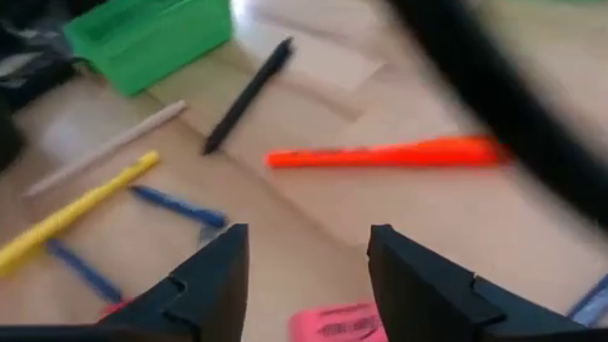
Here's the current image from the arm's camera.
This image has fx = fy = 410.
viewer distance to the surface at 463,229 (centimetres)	19.9
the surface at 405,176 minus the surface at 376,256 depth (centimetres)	12.9
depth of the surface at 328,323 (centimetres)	17.5
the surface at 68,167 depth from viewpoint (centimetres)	31.0
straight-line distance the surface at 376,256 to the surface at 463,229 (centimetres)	11.5
